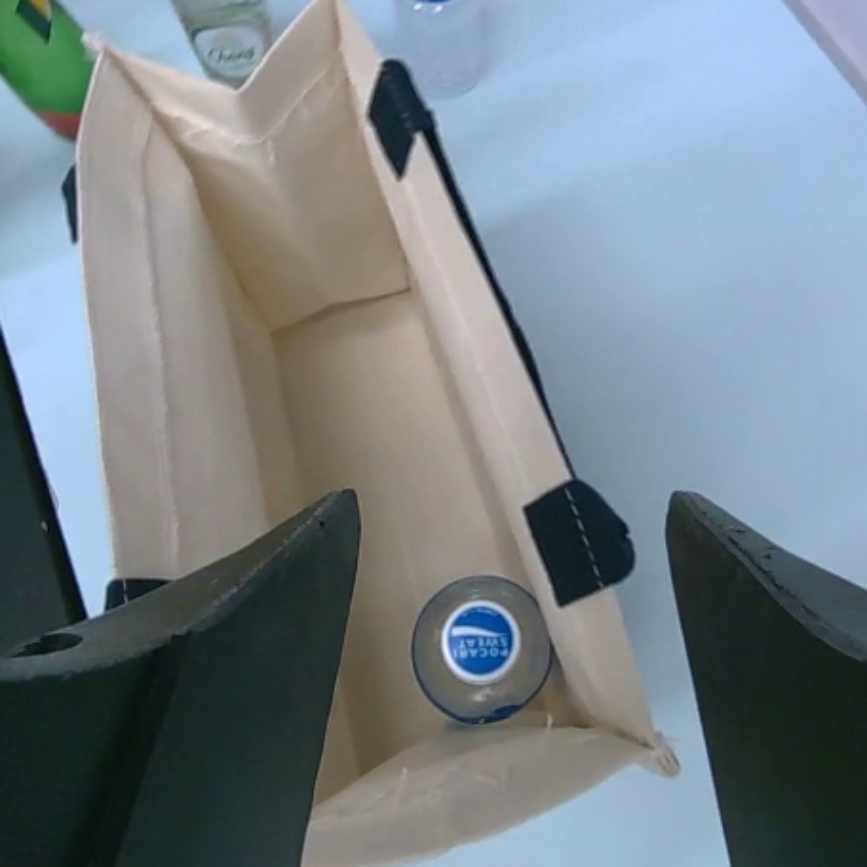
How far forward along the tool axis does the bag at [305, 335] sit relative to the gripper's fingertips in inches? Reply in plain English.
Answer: Depth-wise, along the approach, the bag at [305, 335] lies in front of the fingers by 11.8 inches.
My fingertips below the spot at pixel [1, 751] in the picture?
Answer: No.
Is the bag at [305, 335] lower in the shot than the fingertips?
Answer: No.
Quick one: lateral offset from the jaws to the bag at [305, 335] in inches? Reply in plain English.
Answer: The left-right offset of the bag at [305, 335] with respect to the end effector is 5.9 inches left.
